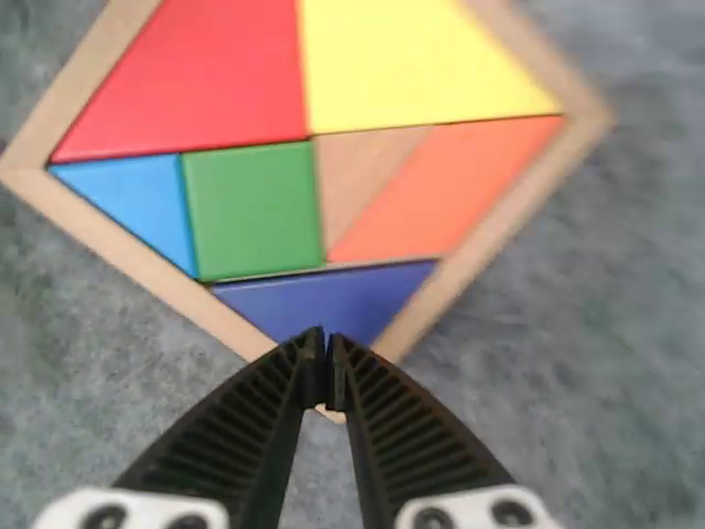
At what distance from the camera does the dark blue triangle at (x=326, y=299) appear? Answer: 14.9 centimeters.
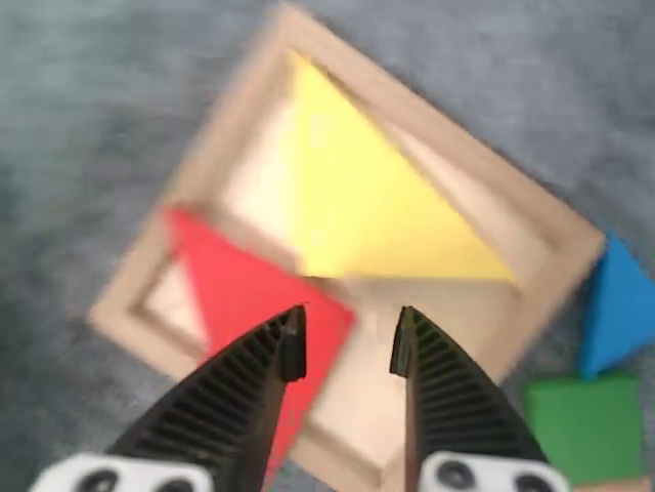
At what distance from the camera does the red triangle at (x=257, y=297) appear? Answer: 15.4 centimeters.
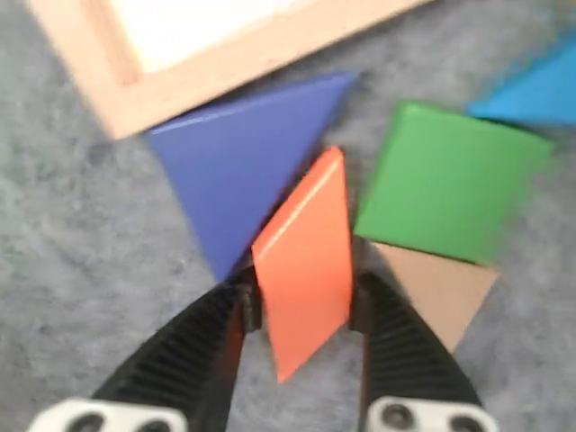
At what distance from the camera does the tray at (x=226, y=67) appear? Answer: 8.5 centimeters.
